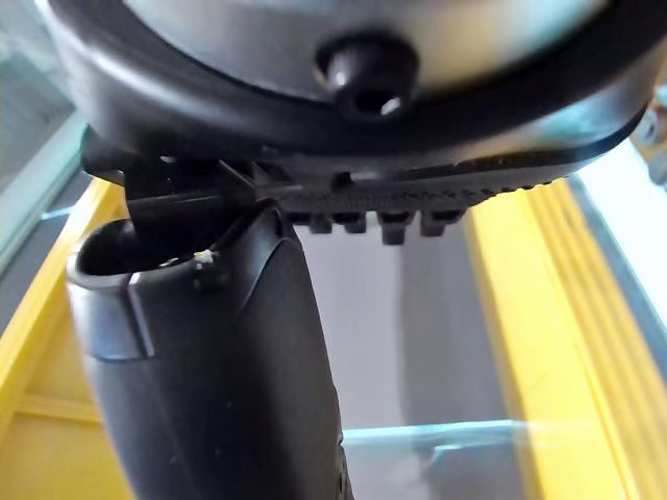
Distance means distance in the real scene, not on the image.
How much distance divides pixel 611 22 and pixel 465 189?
1.41 inches

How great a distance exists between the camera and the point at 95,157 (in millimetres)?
72

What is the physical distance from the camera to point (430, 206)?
0.078 metres

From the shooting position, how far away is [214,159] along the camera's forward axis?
0.213ft

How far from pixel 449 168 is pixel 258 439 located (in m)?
0.067

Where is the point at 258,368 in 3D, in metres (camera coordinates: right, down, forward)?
(-0.015, 0.021, 0.059)

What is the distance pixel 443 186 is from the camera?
7.1 cm

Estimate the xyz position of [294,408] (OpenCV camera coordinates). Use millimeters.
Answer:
(-10, 33, 68)

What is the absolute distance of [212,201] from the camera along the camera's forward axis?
63 mm

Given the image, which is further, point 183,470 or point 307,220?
point 307,220

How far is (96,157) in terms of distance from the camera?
0.072m

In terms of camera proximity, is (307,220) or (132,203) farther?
(307,220)

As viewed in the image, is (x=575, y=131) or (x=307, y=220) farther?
(x=307, y=220)

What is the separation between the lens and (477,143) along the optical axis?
57 mm

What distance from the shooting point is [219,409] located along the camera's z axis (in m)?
0.055

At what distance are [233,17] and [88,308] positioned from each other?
0.049m

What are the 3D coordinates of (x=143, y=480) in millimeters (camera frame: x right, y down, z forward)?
(-36, 41, 57)

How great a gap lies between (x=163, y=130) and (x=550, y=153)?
0.075 meters

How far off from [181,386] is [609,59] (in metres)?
0.090

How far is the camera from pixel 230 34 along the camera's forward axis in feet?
0.154

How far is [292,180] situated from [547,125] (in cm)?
5.0
